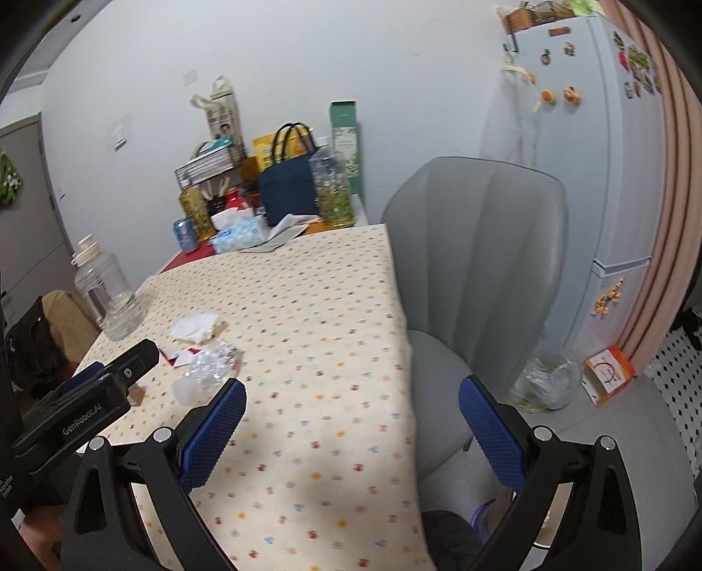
Depth-wise, of the spot at 448,135 and the spot at 454,225, the nearer is the spot at 454,225.
Comparing how far the spot at 472,409 and the spot at 318,276 are from the camera, the farther is the spot at 318,276.
The segment joining the spot at 472,409 and the spot at 318,276 has a length of 15.8 in.
Looking through the camera, the spot at 151,201 is about 37.6 in away.
The distance from the spot at 151,201 to the spot at 185,431 is 53.5 in.
The camera sees the spot at 185,431 at a depth of 2.7 in.
The camera is separated from the spot at 248,487 by 7.4 in.
